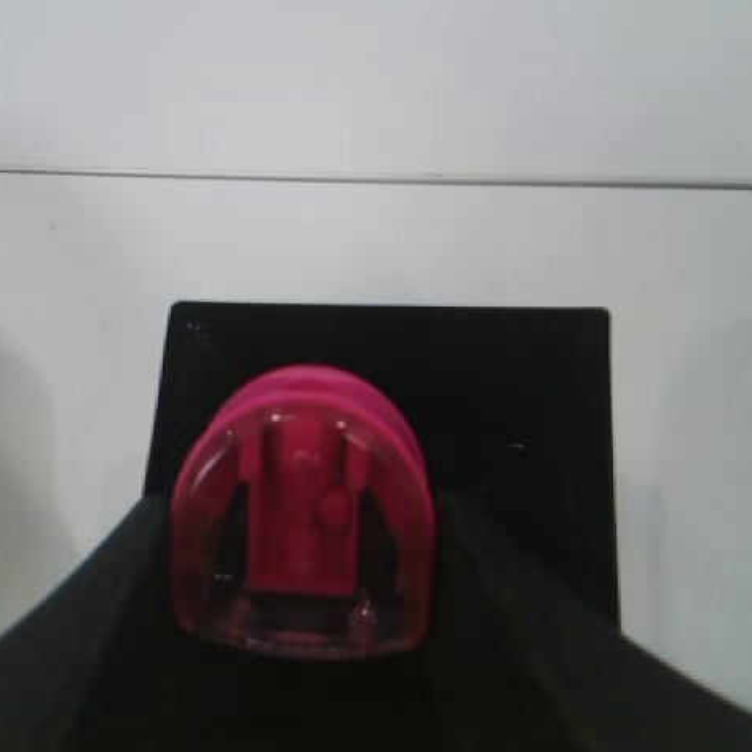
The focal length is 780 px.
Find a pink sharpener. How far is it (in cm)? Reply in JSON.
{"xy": [302, 511], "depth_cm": 10.7}
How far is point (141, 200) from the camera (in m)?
0.269
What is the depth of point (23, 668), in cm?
7.4
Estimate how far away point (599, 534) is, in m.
0.114
